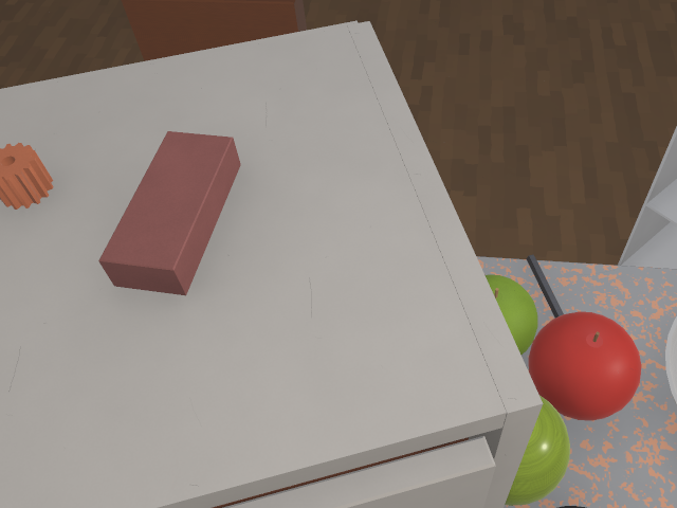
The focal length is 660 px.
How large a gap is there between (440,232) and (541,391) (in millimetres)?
257

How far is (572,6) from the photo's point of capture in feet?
7.850

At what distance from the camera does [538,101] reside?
209.5cm

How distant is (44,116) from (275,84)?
0.401 ft

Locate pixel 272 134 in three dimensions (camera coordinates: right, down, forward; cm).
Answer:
(-3.3, -6.0, 33.2)

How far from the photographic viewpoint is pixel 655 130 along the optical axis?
6.466 feet

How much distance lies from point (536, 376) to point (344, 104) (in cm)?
26.7

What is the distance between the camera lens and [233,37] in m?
1.751

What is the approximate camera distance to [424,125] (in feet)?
6.788

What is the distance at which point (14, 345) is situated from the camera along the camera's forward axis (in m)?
0.269

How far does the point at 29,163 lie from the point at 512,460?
252mm

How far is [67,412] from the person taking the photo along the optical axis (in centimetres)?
24.9

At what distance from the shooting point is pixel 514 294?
0.508 metres

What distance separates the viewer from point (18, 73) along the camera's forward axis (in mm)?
2404

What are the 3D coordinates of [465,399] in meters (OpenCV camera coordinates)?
(0.047, 0.053, 0.237)

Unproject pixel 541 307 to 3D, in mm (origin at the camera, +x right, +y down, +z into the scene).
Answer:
(180, 48, 575)
